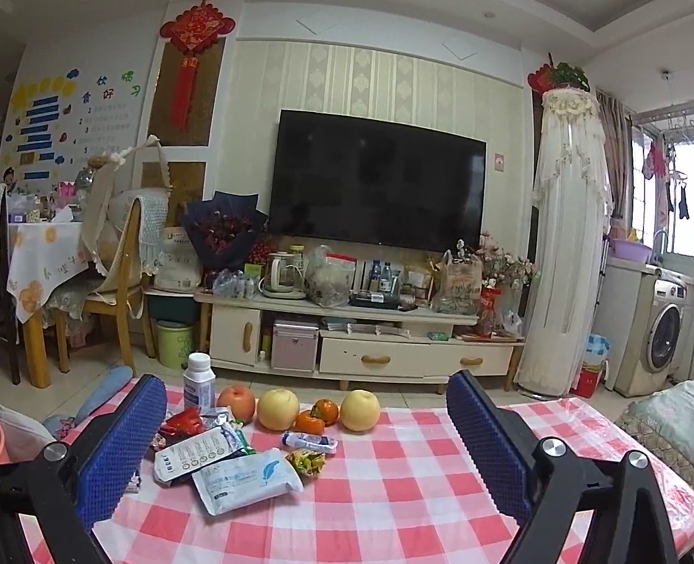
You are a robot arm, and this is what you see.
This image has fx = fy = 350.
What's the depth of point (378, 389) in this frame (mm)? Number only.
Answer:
1756
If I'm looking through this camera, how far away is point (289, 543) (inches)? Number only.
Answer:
13.1
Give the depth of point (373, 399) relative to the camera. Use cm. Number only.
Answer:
63.6
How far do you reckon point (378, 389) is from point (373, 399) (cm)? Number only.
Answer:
117.6
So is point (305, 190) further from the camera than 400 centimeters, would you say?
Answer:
No.
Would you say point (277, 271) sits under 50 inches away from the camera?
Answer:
No.
